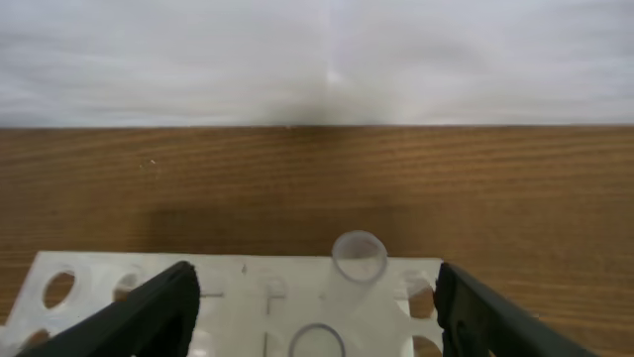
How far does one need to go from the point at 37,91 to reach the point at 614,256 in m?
0.460

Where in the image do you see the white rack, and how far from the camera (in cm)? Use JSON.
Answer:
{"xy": [99, 283], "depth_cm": 13.7}

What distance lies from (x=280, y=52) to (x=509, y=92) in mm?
182

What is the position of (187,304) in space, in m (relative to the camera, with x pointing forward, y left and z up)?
(0.092, 0.036, -0.035)

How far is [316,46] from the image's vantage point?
22.5 cm

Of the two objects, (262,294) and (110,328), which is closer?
(110,328)

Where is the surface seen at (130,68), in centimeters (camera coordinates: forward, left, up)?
(24.1, 13.9, 8.4)

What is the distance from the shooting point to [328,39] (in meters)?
0.221

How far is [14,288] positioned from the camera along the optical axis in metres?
0.227

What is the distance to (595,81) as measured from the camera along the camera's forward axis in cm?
24.7

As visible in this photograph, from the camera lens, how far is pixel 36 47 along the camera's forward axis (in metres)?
0.226

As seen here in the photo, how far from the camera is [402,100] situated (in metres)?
0.267

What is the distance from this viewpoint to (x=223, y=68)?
0.242 m

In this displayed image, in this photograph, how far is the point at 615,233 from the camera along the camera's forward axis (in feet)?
0.783

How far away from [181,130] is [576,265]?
32.9 centimetres

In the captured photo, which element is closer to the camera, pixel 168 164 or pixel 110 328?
pixel 110 328

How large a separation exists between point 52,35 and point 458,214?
0.314 metres

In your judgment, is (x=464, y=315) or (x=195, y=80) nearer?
(x=464, y=315)
